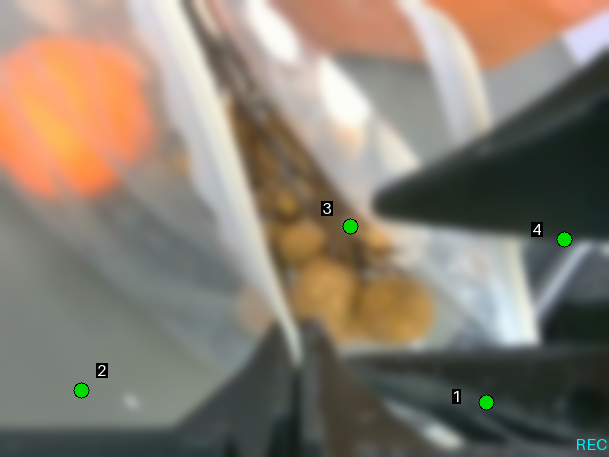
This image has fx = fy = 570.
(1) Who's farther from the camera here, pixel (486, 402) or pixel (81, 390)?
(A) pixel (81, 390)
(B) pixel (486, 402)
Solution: A
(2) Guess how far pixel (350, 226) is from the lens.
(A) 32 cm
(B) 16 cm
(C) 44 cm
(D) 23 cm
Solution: D
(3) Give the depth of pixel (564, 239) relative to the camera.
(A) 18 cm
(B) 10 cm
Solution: A
